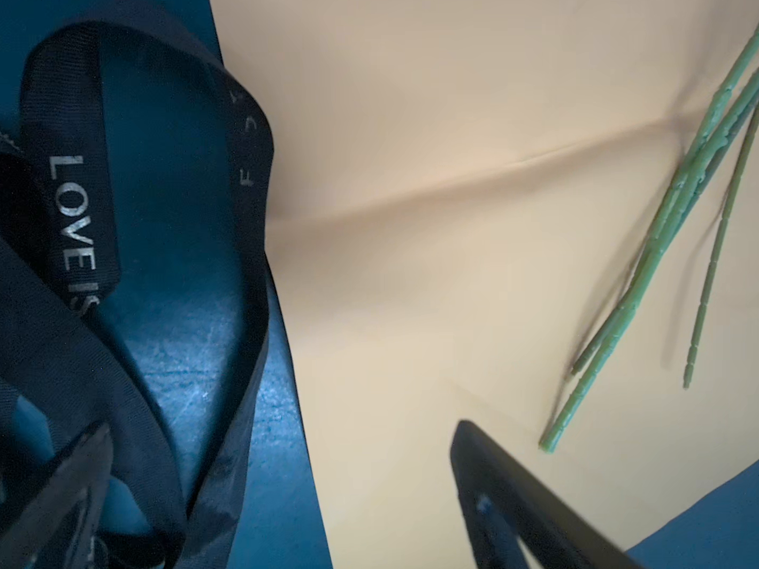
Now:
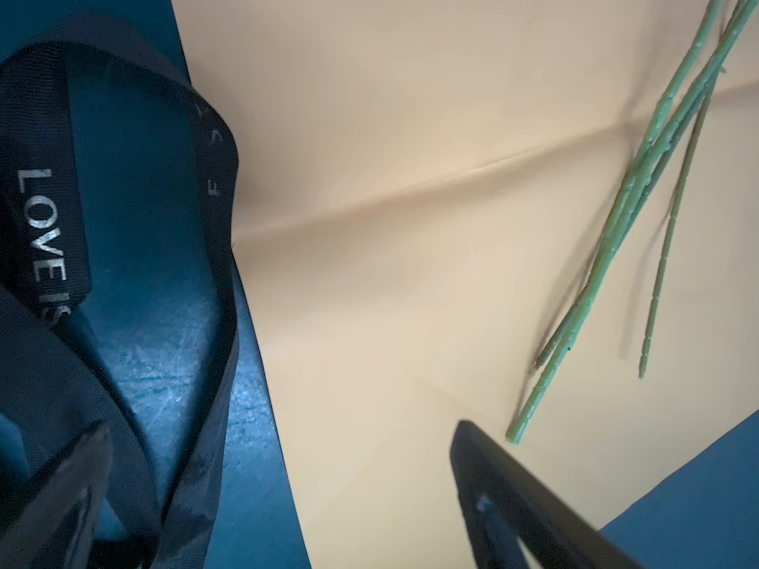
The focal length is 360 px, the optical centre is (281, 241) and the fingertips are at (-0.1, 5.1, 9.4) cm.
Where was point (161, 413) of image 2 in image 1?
[187, 408]
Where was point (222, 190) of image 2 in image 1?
[256, 180]
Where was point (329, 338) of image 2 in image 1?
[359, 337]
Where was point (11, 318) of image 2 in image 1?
[41, 306]
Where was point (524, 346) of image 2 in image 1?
[561, 351]
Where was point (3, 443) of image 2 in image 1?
[30, 432]
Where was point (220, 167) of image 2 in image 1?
[254, 156]
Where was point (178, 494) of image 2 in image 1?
[203, 491]
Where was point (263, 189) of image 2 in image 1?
[295, 183]
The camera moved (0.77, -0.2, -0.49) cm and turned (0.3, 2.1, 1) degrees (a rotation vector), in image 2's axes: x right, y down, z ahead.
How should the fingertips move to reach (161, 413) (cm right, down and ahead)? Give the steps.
Match in image 1: (187, 408)
Lens distortion: small
Corrected for the turn = (187, 408) rotated by (-0.3, -2.1, -1) degrees = (176, 414)
Shift in x = 176 − 161 = 15 px
Pixels from centre = 176 − 281 = -105 px
Depth = (focal length × move right − pixels from centre × move ahead) ÷ shift = (360 × 0.77 − (-105) × (-0.49)) ÷ 15 = (277.2 − 51.45) ÷ 15 = 225.75 ÷ 15 = 15.1 cm
Right of the camera ≈ -5.0 cm
Down from the camera ≈ 6.7 cm
Offset = (right, down, depth) − fingertips = (-5.0, 6.7, 15.1) − (-0.1, 5.1, 9.4) = (-4.9, 1.6, 5.7) cm
Between the fingers? no
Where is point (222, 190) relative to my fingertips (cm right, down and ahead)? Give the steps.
Match in image 1: (256, 180)
Lens distortion: small
Corrected for the turn = (256, 180) rotated by (-0.3, -2.1, -1) degrees = (242, 182)
Shift in x = 242 − 222 = 20 px
Pixels from centre = 242 − 281 = -39 px
Depth = (focal length × move right − pixels from centre × move ahead) ÷ shift = (360 × 0.77 − (-39) × (-0.49)) ÷ 20 = (277.2 − 19.11) ÷ 20 = 258.09 ÷ 20 = 12.9 cm
Right of the camera = (x − centre x) × depth ÷ focal length = (222 − 281) × 12.9 ÷ 360 = -2.1 cm
Down from the camera = (y − centre y) × depth ÷ focal length = (190 − 241) × 12.9 ÷ 360 = -1.8 cm
Offset = (right, down, depth) − fingertips = (-2.1, -1.8, 12.9) − (-0.1, 5.1, 9.4) = (-2.0, -6.9, 3.5) cm
Between the fingers? no
